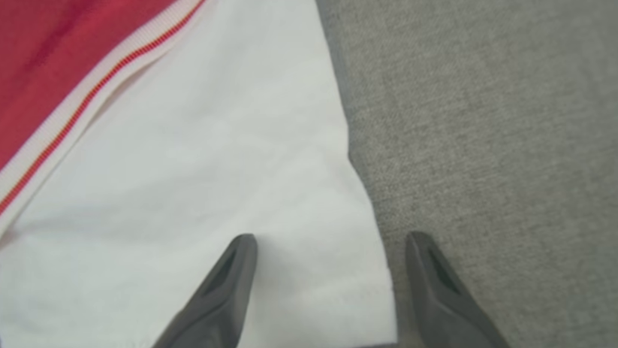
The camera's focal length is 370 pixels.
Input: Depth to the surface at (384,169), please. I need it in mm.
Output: about 98mm
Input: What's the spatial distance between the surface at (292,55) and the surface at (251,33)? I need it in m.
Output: about 0.013m
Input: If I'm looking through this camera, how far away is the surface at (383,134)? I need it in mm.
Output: about 100mm
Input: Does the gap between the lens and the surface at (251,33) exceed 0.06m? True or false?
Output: true
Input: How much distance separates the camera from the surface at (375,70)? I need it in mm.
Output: about 104mm
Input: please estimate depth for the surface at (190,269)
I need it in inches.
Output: about 4.1in
